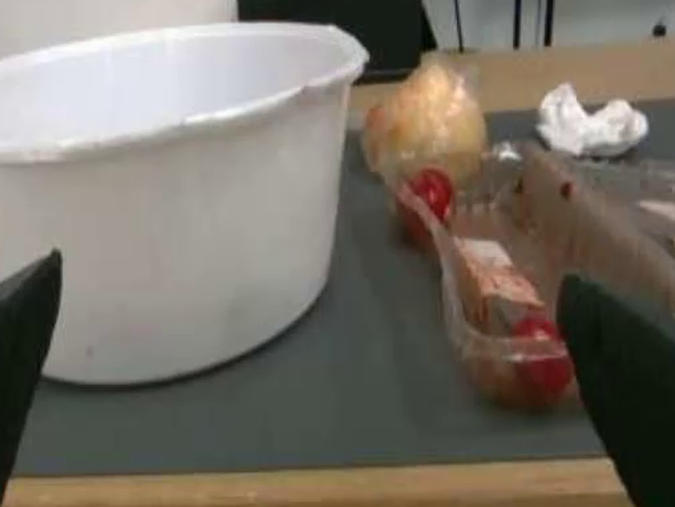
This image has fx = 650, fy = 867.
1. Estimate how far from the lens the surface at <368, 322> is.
Looks like 33.9 cm.
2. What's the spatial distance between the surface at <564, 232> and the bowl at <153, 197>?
Just about 21.4 cm.
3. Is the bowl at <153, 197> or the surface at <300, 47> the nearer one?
The bowl at <153, 197> is closer.
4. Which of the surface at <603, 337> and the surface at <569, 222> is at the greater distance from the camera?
Probably the surface at <569, 222>.
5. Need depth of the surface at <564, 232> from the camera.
Roughly 35.1 cm.
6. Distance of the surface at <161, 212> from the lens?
Estimated at 25.2 cm.
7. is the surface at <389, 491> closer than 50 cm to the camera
Yes
